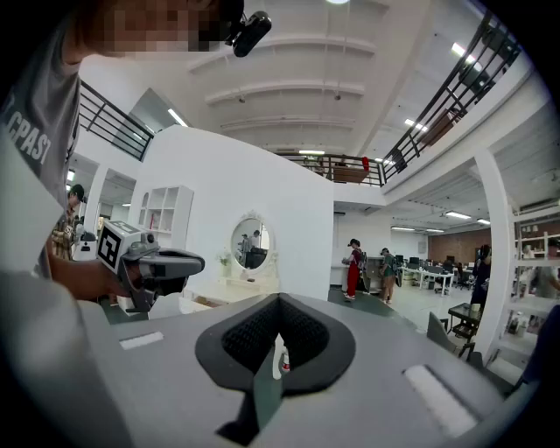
Guess how far the surface at (295, 191) is from the lens.
1.55 metres

How far is it from the surface at (375, 125) over to the surface at (342, 229)?
3.77 metres

How far off is the surface at (300, 220) from whoever took this picture?
1.49 metres

